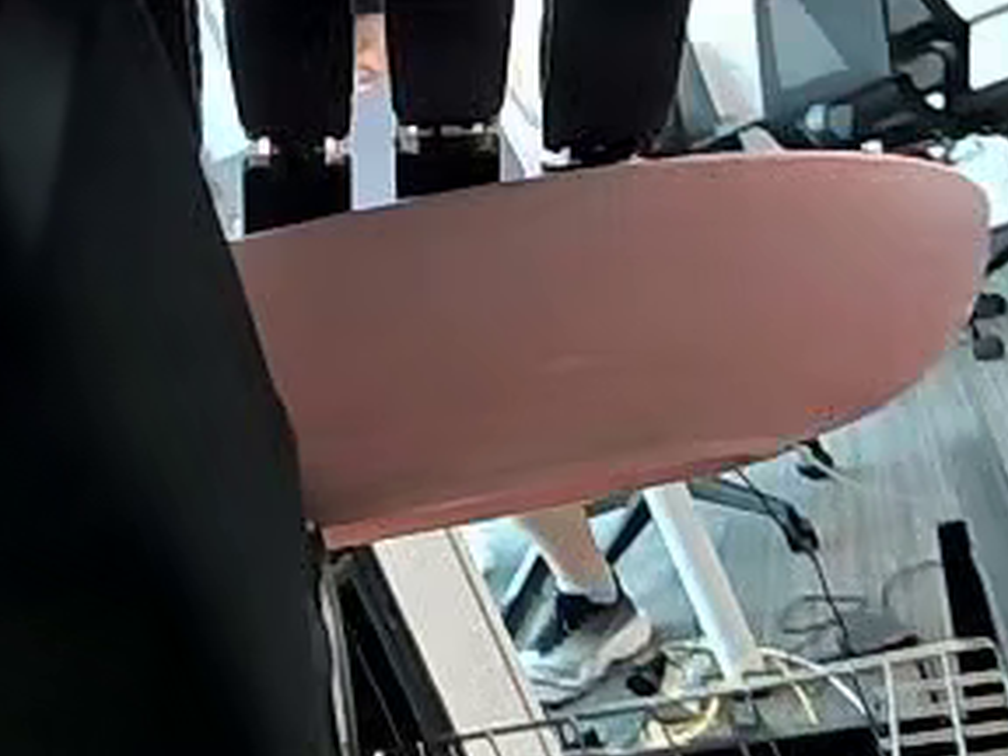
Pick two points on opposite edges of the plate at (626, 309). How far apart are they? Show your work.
True size ≈ 3.1 cm
Endpoints: (600, 171), (660, 484)
Apparent size = √((660 - 600)² + (484 - 171)²) = 319 px
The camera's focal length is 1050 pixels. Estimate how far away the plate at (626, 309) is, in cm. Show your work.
Depth = focal length · true size / apparent size = 1050 · 3.1 / 319 = 10.2 cm
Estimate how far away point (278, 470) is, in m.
0.075
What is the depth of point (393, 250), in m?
0.094
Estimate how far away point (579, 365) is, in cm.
9.6
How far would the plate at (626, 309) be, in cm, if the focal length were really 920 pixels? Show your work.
Depth = focal length · true size / apparent size = 920 · 3.1 / 319 = 8.9 cm
